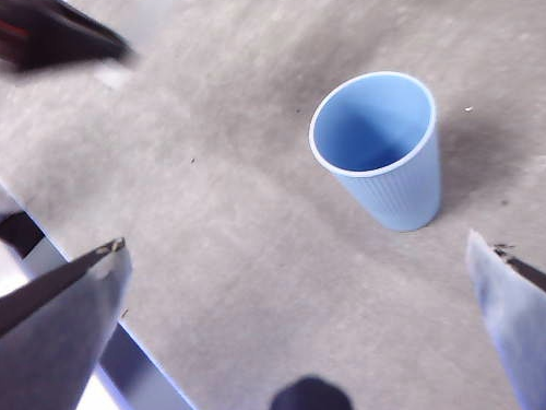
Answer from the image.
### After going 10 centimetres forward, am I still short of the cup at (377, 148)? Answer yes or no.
yes

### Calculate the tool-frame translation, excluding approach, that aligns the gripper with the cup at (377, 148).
2.3 inches right and 2.3 inches down

